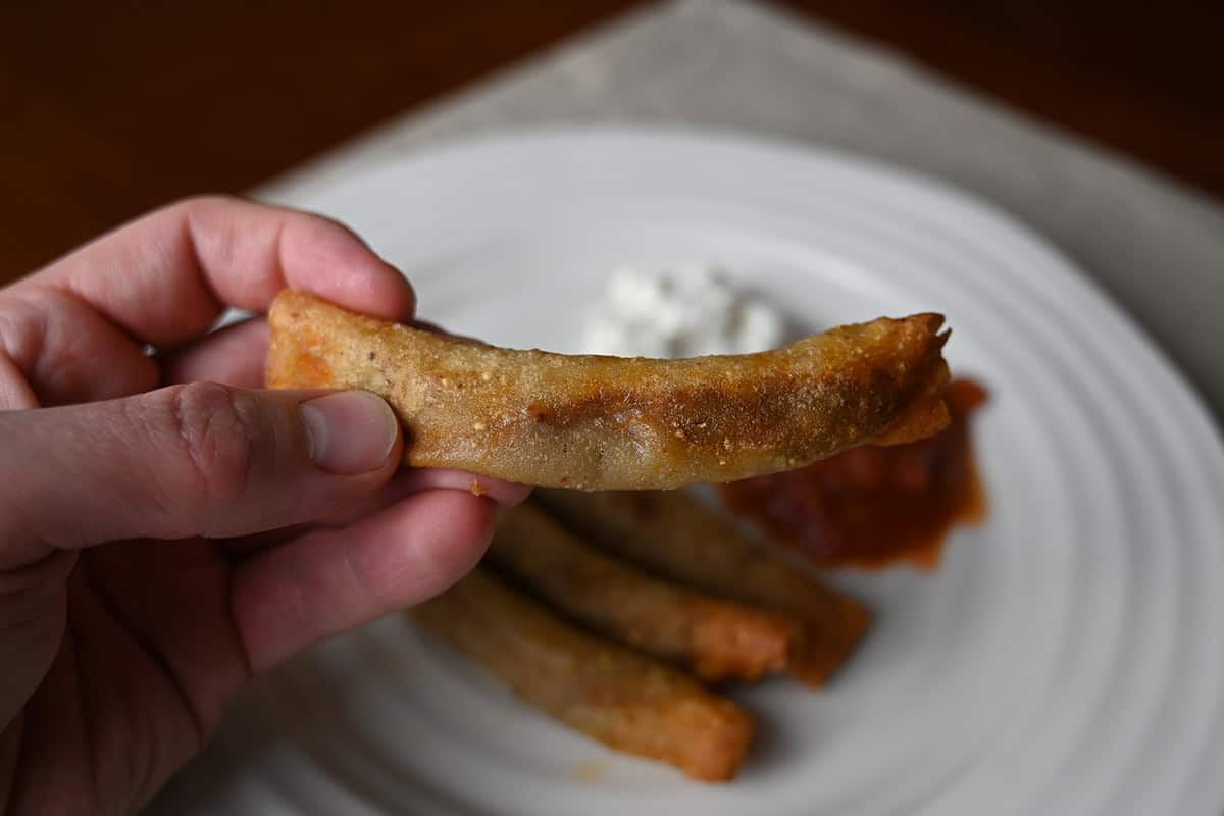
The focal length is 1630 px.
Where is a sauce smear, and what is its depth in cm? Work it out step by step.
Position in the image: (875, 497)
Edge pixels: (763, 528), (975, 467)
Apparent size = sqrt((975 - 763)**2 + (528 - 467)**2) = 221 px
Physical size ~ 4.9 cm
Distance = focal length * physical size / apparent size = 1630 * 4.9 / 221 = 36.1 cm
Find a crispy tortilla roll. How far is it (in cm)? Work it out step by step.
Position in the image: (623, 399)
Edge pixels: (270, 385), (947, 413)
Apparent size = sqrt((947 - 270)**2 + (413 - 385)**2) = 678 px
Physical size ~ 10.9 cm
Distance = focal length * physical size / apparent size = 1630 * 10.9 / 678 = 26.2 cm
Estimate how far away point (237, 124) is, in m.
0.493
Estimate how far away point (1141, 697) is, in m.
0.307
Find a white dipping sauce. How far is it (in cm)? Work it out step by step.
Position in the image: (678, 316)
Edge pixels: (593, 313), (781, 318)
Apparent size = sqrt((781 - 593)**2 + (318 - 313)**2) = 188 px
Physical size ~ 4.4 cm
Distance = focal length * physical size / apparent size = 1630 * 4.4 / 188 = 38.1 cm
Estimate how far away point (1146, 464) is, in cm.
34.2
